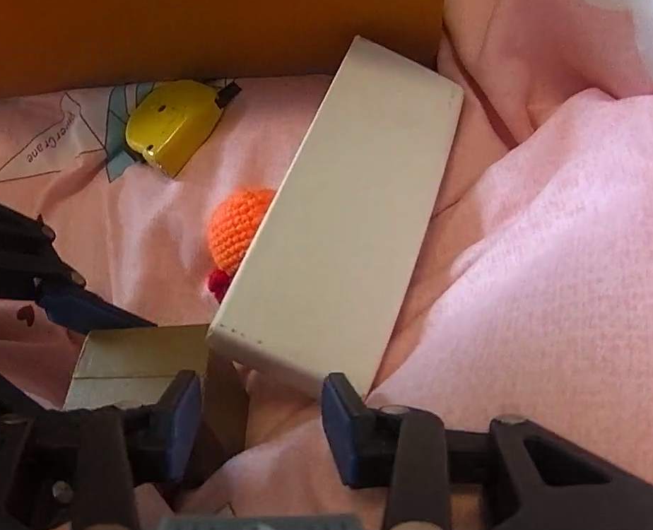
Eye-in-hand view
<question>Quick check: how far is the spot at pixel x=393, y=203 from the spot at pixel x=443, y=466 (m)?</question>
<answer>Around 0.137 metres.</answer>
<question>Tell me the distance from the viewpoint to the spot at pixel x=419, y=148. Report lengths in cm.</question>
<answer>Around 21.4 centimetres.</answer>
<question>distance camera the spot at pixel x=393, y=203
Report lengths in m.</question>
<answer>Around 0.202 metres.</answer>
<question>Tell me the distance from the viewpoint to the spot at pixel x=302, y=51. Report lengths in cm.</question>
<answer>Around 25.6 centimetres.</answer>
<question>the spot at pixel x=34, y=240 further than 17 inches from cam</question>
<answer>No.</answer>
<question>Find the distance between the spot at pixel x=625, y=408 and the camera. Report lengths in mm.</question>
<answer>Around 103 millimetres.</answer>
